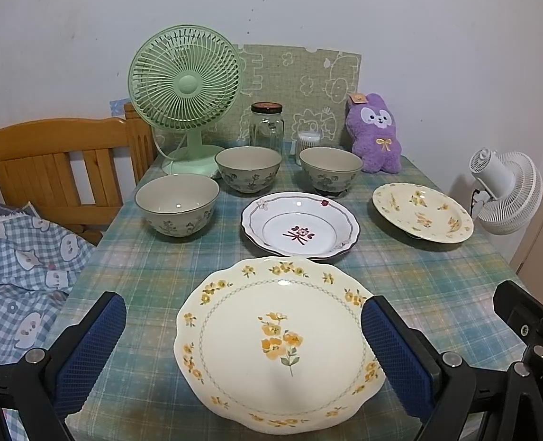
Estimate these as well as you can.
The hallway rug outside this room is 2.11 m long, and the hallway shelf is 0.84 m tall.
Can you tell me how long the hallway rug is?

The hallway rug is 2.11 m long.

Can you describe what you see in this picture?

A wooden-topped table holds plates, grey bowls, a jar, fans and a plush toy, with black and blue gripper parts at the edges of the view.

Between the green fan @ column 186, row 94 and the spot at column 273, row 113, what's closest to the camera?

the green fan @ column 186, row 94

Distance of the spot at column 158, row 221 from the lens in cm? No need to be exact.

approximately 37 cm

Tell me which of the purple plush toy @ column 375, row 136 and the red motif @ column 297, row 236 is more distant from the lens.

the purple plush toy

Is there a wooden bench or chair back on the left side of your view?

Yes, there is a wooden bench or chair back on the left.

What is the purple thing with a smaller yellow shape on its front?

It is a plush toy.

